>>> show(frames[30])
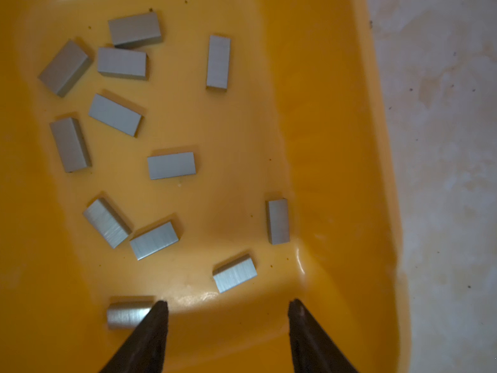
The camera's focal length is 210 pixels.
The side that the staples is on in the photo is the left.
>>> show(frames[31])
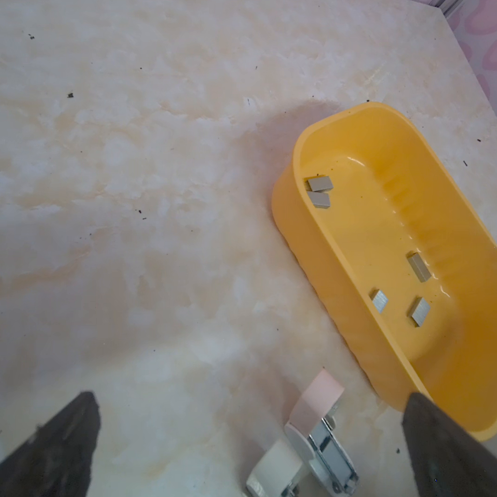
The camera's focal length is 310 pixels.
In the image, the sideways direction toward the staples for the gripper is right.
